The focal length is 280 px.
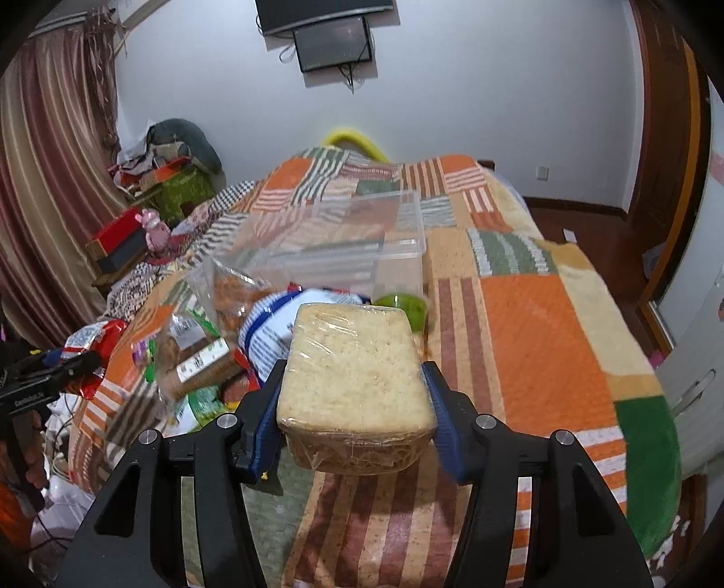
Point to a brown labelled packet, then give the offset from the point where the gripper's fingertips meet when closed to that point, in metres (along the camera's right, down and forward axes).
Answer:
(199, 367), offset (-0.143, 0.025, 0.096)

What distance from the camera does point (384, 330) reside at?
0.407ft

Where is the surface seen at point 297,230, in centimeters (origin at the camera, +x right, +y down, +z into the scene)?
(-8.4, -10.5, 40.6)

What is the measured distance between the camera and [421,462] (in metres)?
0.146

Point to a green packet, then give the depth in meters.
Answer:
(204,405), 0.186 meters

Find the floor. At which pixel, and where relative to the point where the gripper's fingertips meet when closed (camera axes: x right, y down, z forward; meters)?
(584, 226), offset (1.487, -0.512, 1.173)

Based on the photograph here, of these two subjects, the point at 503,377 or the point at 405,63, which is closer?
the point at 503,377

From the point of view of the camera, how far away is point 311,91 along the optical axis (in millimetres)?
1252

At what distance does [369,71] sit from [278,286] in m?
1.525

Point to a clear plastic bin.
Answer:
(362, 240)

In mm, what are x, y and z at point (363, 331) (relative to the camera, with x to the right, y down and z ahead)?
(4, 14, 122)

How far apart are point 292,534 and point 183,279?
19.53 inches

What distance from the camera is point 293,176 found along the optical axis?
79.5 centimetres

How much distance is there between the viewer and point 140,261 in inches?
36.22

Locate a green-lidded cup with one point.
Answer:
(402,304)

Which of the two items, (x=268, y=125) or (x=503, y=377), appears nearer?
(x=503, y=377)

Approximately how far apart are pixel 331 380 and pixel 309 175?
32.11 inches

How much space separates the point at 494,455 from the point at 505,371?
0.154m

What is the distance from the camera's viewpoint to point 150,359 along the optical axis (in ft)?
0.987

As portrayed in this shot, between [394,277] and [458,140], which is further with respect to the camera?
[458,140]

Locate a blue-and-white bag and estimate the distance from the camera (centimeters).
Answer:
(276, 330), 18.4 centimeters

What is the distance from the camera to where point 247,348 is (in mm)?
191

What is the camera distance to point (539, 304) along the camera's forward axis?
9.09 inches
